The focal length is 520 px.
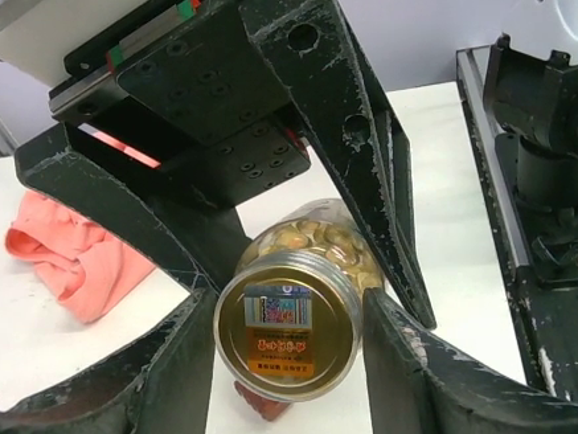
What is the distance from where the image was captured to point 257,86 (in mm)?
156

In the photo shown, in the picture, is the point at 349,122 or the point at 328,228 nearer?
the point at 349,122

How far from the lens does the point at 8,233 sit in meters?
0.558

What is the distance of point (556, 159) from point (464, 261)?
10.6cm

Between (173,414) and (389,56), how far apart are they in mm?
676

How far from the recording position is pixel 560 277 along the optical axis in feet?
1.240

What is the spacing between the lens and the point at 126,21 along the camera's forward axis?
137 millimetres

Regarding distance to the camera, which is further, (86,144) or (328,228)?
(328,228)

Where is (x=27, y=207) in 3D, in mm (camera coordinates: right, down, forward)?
(-302, -11, 597)

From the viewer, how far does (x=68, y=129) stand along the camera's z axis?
0.142 meters

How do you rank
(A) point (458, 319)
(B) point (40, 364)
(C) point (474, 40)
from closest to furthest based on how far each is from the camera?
1. (A) point (458, 319)
2. (B) point (40, 364)
3. (C) point (474, 40)

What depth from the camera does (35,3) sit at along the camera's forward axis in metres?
0.122

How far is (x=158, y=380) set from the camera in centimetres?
8.3

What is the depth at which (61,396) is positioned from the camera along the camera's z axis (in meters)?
0.075

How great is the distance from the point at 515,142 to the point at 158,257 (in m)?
0.435

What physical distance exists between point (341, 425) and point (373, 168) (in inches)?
9.89

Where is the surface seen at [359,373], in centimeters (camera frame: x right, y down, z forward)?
(5.1, 11.5, 37.4)

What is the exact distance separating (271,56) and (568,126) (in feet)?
0.961

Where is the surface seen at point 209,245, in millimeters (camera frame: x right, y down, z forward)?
(-28, 10, 181)

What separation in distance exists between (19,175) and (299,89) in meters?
0.080

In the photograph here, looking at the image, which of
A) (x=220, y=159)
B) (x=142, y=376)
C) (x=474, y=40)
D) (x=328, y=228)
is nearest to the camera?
(x=142, y=376)

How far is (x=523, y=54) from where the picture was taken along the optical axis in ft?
1.155

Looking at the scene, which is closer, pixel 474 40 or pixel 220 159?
pixel 220 159
